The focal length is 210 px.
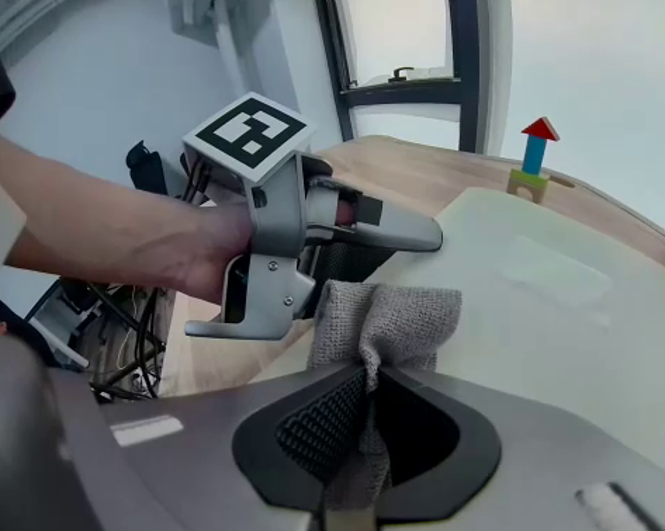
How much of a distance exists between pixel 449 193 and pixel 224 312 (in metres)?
0.36

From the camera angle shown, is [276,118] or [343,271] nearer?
[276,118]

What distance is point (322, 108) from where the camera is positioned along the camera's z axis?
1.17 m

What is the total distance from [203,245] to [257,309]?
0.167ft

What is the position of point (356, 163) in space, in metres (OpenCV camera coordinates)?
(0.057, -0.274, 0.533)

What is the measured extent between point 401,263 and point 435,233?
3.5 centimetres

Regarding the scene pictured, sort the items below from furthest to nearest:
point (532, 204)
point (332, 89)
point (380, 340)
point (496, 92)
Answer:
point (332, 89) > point (496, 92) > point (532, 204) > point (380, 340)

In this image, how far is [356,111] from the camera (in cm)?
116.5

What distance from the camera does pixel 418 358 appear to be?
10.2 centimetres

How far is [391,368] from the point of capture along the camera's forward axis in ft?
0.31

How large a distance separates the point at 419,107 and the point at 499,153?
1.381 feet

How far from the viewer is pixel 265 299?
123 millimetres

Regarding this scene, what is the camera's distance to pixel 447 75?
1.978ft

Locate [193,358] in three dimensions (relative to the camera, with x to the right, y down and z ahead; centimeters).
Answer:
(-16.5, 10.6, 22.2)

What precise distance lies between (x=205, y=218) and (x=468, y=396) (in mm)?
161

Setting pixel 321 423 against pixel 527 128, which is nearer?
pixel 321 423

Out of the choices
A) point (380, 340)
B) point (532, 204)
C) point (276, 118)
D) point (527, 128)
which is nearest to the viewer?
point (380, 340)

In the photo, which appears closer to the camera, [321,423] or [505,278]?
[321,423]

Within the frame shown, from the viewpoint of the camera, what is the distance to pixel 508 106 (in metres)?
0.49

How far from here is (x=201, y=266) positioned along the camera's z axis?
0.415 feet

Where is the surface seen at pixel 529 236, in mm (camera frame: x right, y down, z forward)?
(166, -25, 132)

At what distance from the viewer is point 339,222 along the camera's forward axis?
137mm
